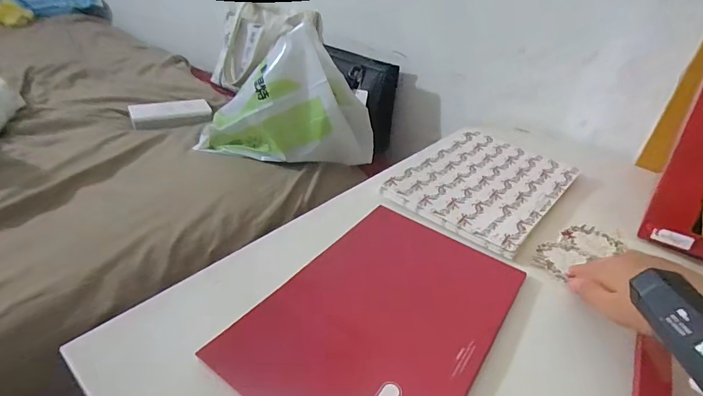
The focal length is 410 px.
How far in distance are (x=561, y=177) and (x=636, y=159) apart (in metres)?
0.198

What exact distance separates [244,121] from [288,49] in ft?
0.487

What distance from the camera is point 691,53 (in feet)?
1.906

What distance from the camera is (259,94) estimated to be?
70.9 cm

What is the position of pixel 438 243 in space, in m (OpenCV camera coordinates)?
(0.096, 0.050, 0.446)

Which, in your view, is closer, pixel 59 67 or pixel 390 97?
pixel 390 97

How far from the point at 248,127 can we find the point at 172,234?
0.780 ft

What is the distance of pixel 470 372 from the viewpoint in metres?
0.312

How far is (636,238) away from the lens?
1.581 ft

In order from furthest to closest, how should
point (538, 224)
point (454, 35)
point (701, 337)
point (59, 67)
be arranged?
point (59, 67) → point (454, 35) → point (538, 224) → point (701, 337)

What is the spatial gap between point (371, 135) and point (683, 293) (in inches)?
24.83

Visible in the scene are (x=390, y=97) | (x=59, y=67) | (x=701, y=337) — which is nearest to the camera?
(x=701, y=337)

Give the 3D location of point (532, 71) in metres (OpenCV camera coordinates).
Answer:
(0.325, -0.227, 0.731)

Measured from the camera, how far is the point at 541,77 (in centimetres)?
72.2

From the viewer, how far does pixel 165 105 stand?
913mm

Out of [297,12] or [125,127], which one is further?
[297,12]

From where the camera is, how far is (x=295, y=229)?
44.6 cm

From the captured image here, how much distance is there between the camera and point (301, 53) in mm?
679

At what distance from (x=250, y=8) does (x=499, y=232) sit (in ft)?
3.082

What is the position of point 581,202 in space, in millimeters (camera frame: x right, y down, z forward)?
(301, 7, 535)

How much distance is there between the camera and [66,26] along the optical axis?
145.2 centimetres

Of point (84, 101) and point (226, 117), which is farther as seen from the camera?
point (84, 101)

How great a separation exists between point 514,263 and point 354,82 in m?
0.579
